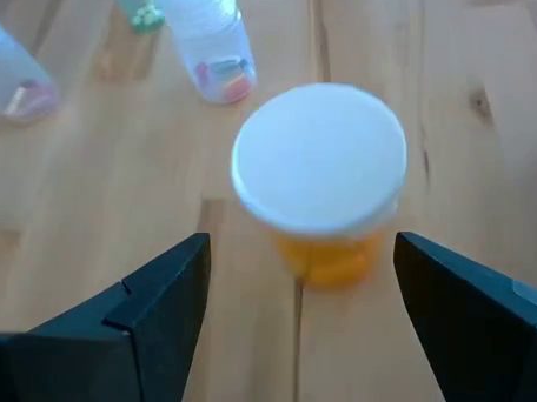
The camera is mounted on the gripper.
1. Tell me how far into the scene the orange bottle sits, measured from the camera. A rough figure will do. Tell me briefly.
The z-distance from the camera to the orange bottle is 4 inches.
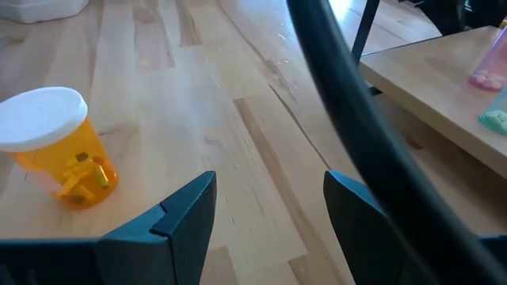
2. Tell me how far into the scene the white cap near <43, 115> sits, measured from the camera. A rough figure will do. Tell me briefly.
The z-distance from the camera to the white cap near <43, 115> is 5 inches.
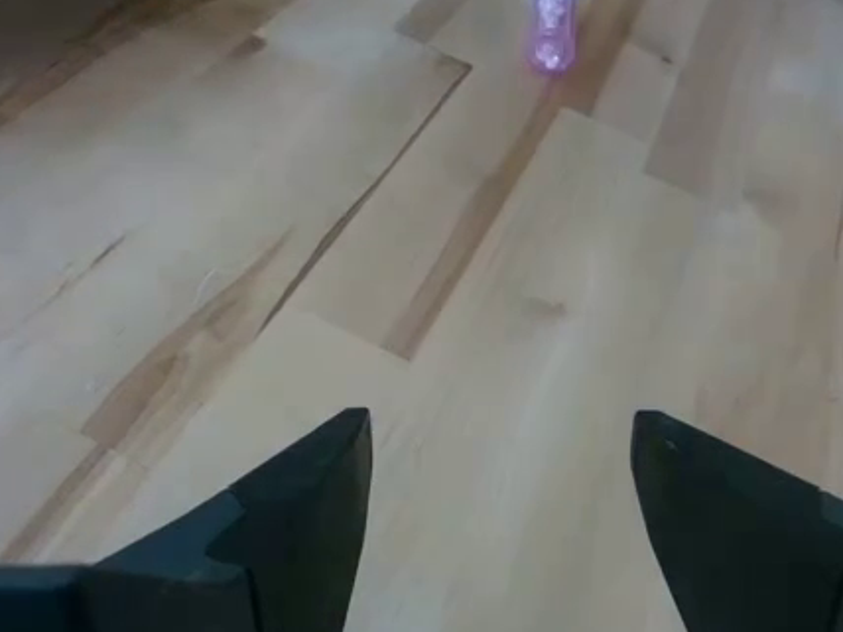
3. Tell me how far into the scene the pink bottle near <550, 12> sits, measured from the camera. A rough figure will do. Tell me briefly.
The z-distance from the camera to the pink bottle near <550, 12> is 12 inches.
